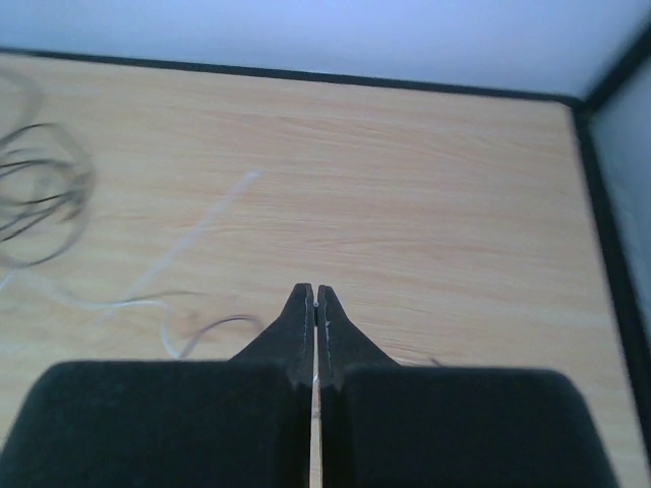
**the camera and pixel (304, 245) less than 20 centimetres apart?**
nope

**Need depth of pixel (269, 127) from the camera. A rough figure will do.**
52 centimetres

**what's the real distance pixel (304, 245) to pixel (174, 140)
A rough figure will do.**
22 centimetres

